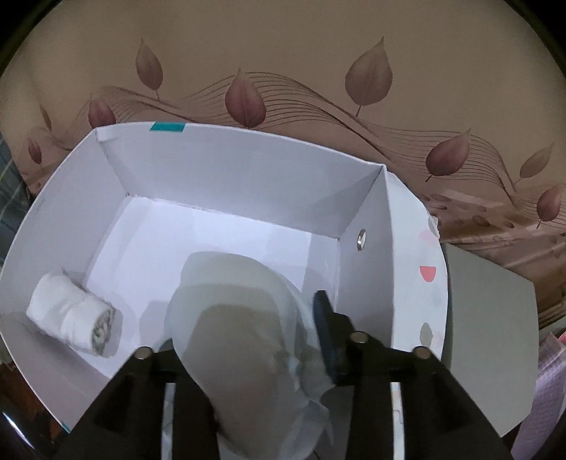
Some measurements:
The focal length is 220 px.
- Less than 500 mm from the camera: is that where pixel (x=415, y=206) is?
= Yes
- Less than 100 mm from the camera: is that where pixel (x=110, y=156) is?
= No
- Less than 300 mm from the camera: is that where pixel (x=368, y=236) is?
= Yes
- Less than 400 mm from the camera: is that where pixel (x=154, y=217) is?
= Yes
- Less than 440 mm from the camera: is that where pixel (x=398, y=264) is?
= Yes
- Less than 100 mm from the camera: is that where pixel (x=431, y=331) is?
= No
